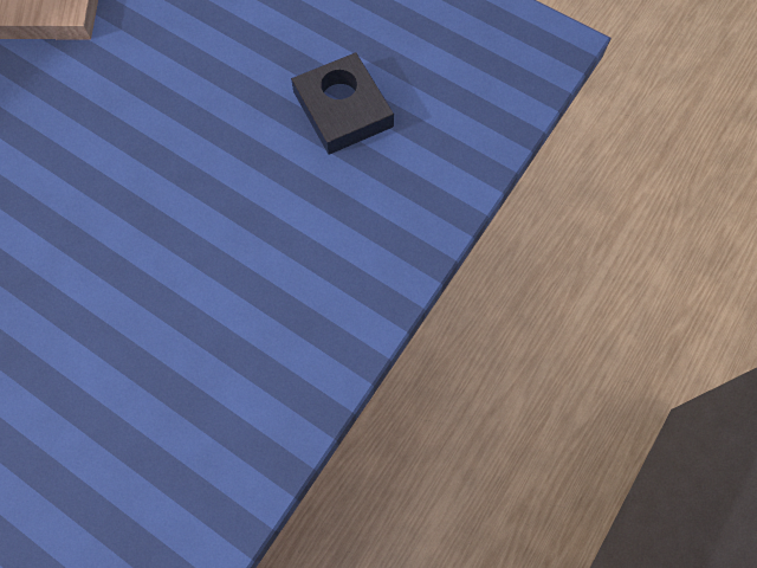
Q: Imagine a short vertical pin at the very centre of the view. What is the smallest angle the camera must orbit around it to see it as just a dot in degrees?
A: 21 degrees
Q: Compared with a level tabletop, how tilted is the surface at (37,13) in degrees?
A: 0 degrees
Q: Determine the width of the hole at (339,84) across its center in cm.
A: 3.0 cm
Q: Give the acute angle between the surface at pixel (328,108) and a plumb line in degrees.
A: 90 degrees
